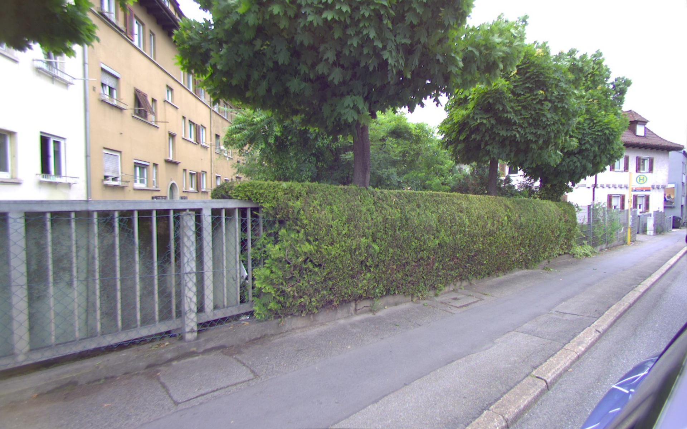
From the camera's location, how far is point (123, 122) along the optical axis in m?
14.1

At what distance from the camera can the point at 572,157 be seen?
9686 millimetres

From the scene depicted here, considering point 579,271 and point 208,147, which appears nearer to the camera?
point 579,271

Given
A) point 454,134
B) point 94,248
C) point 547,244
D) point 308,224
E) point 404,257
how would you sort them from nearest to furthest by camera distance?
1. point 94,248
2. point 308,224
3. point 404,257
4. point 454,134
5. point 547,244

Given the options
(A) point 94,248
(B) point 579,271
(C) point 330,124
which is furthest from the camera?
(B) point 579,271

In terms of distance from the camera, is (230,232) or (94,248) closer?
(94,248)

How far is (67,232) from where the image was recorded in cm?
267

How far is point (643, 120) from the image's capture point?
91.0 feet

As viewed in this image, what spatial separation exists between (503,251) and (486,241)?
2.86 ft

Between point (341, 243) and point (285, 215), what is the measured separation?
2.51 ft

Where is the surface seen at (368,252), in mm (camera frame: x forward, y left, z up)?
(4395, -369, -508)

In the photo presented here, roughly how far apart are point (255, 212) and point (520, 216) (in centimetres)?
599

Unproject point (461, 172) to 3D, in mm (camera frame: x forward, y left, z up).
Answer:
(12742, -4381, 1315)

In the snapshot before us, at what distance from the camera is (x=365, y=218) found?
172 inches

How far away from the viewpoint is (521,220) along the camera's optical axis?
24.6 feet

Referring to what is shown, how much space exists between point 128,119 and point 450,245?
1428cm

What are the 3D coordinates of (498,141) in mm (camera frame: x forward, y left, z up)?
(7064, -3178, 1330)

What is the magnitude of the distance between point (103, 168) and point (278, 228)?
12104mm

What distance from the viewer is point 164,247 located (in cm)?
315

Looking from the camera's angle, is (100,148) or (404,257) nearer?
(404,257)

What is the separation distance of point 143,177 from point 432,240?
13.0 m

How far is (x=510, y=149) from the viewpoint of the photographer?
715cm

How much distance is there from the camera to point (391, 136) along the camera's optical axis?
12497mm
